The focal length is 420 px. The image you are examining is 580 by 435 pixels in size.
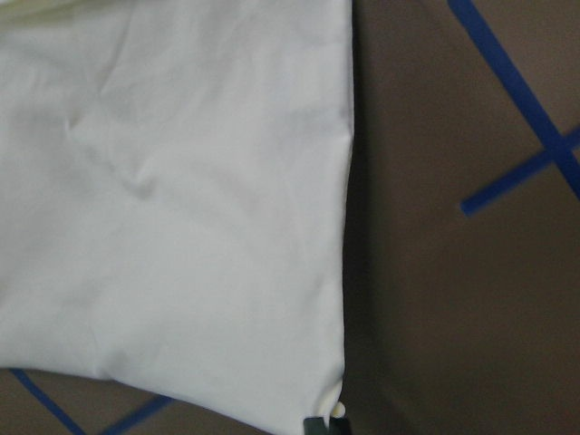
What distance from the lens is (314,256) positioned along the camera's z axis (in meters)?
0.231

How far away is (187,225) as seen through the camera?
26.4 cm

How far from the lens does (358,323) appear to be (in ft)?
0.871

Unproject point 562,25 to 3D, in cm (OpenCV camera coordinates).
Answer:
(13.8, -9.7, 21.2)

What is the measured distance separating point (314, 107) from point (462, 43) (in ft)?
0.277

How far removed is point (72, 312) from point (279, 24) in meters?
0.234

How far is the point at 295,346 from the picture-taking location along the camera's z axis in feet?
0.732

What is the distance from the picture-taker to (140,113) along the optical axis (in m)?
0.254

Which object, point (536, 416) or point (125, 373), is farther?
point (125, 373)

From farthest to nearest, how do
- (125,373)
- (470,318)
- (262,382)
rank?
1. (125,373)
2. (470,318)
3. (262,382)

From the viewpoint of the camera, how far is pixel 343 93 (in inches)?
9.03

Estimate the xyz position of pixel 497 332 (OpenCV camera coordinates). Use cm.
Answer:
(12.5, 7.0, 25.3)

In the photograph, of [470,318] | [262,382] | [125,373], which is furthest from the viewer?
[125,373]

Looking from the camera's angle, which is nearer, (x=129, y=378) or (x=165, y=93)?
(x=165, y=93)

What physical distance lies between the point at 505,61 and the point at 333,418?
0.640ft

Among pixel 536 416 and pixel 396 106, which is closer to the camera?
pixel 396 106

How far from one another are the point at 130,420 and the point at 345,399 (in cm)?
15.8

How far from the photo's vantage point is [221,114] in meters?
0.247

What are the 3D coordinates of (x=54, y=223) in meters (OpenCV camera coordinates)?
(-0.157, 0.005, 0.279)

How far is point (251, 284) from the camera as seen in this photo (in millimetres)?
250

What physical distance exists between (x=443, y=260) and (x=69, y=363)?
0.868 feet

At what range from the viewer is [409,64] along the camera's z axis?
0.227 meters

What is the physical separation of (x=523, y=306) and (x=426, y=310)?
0.055 meters
